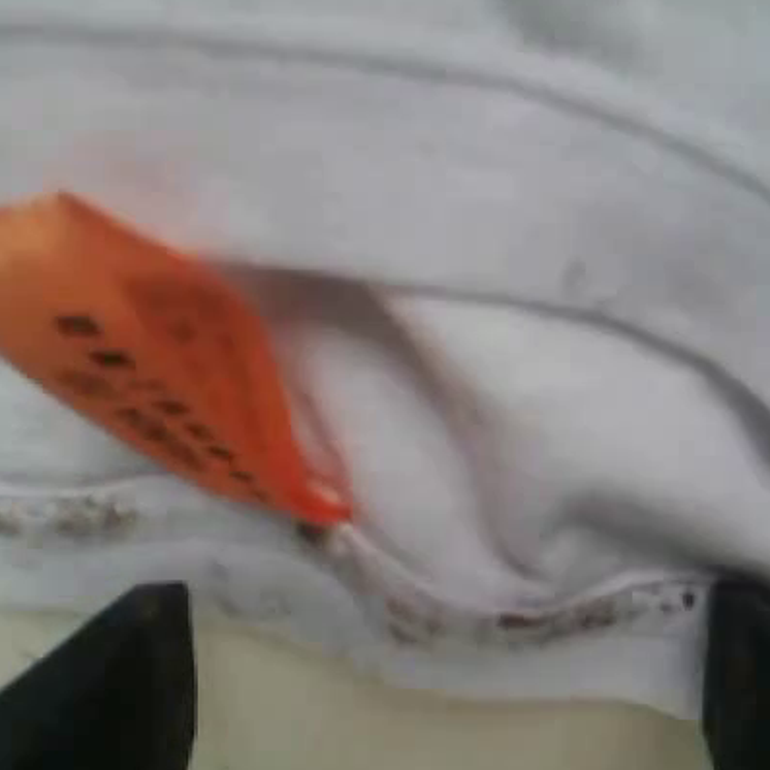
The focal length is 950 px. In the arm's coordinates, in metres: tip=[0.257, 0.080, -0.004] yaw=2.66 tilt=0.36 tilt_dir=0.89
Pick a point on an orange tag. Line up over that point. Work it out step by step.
Orange tag: pixel (128, 332)
Going straight down, the gripper lands at: (456, 651)
Gap right in the picture: about -0.022 m
Gap up in the picture: about 0.062 m
Picture right, in the arm's axes = (cos(yaw), sin(yaw)) = (cos(2.66), sin(2.66)) = (-0.886, 0.463)
Picture up, in the arm's axes = (-sin(yaw), cos(yaw)) = (-0.463, -0.886)
Move = gap right * picture right + gap up * picture up = -0.022 * (-0.886, 0.463) + 0.062 * (-0.463, -0.886) = (-0.009, -0.065) m
Target = tip + move = (0.257, 0.080) + (-0.009, -0.065) = (0.248, 0.015) m
Length of the move = sqrt((-0.009)^2 + (-0.065)^2) = 0.066 m
Lined up already (within 0.02 m)? 0.066 >= 0.02, so no
